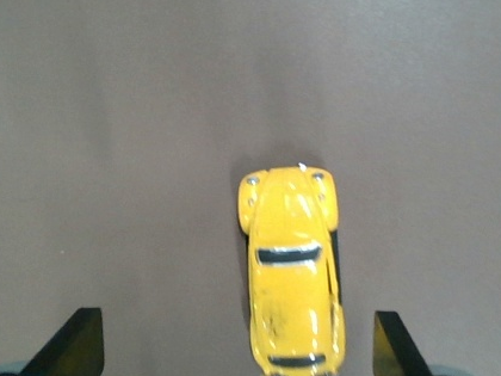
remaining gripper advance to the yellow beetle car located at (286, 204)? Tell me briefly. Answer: 4.2 centimetres along the approach axis.
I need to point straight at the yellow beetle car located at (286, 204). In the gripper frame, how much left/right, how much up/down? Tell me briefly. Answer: Move 1.7 centimetres to the right and 3.2 centimetres up.
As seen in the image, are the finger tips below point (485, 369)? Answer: No.
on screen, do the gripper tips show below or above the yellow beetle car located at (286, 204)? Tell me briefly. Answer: In the image, the gripper tips are below the yellow beetle car located at (286, 204).
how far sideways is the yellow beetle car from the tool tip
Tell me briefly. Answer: From here, 1.7 centimetres to the right.
